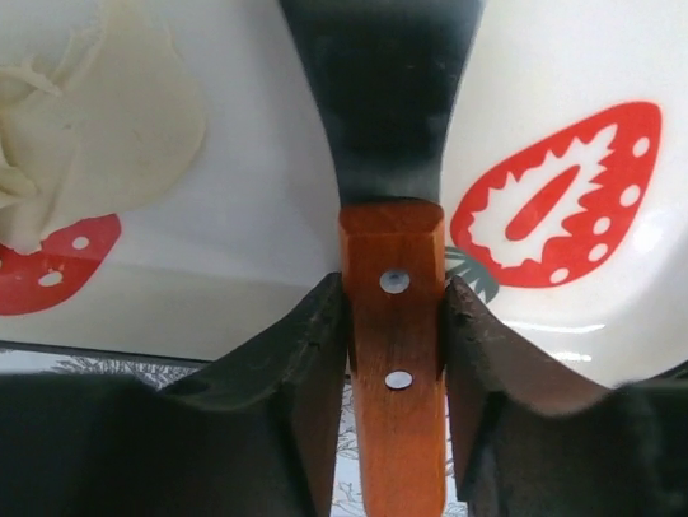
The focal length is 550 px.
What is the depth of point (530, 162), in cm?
12.8
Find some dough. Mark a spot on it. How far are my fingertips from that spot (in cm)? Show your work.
Where the fingertips would meet: pixel (393, 286), depth ≈ 14.9 cm
Dough: pixel (87, 131), depth ≈ 11.7 cm
Forward = object depth - fingertip depth = 11.7 - 14.9 = -3.2 cm
Right of the fingertips ≈ -6.6 cm
Down from the fingertips ≈ -3.7 cm
Straight-line distance = √(forward² + right² + down²) = √((-3.2)² + (-6.6)² + (-3.7)²) = 8.2 cm
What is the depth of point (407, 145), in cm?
11.7
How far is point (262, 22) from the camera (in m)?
0.106
